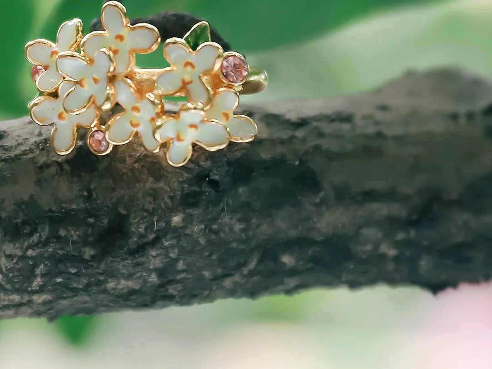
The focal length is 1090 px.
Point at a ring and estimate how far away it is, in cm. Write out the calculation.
Pixel: (142, 92)
Endpoints: (32, 75), (262, 90)
Apparent size = √((262 - 32)² + (90 - 75)²) = 230 px
Real size ≈ 2.2 cm
Depth = focal length × real size / apparent size = 1090 × 2.2 / 230 = 10.4 cm
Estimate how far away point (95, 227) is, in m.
0.099
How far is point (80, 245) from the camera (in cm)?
9.9
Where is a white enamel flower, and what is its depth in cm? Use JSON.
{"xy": [121, 37], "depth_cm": 10.4}
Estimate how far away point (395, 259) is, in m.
0.108
